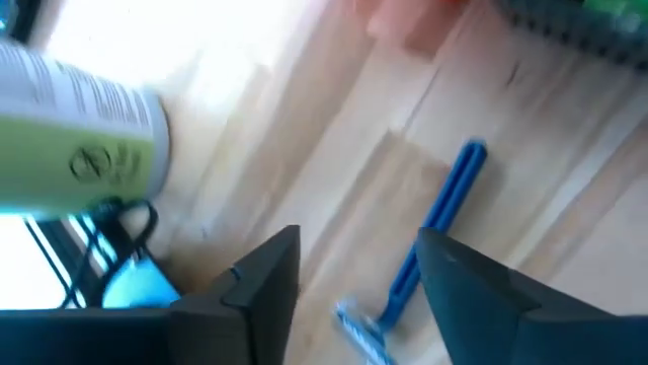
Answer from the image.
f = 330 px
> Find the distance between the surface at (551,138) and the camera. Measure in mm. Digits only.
152
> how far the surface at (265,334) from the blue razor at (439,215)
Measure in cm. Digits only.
12.4
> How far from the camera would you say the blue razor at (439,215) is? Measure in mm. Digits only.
167
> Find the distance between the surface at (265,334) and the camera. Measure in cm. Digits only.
6.6
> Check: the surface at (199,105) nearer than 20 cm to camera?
no
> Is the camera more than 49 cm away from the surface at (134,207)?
no
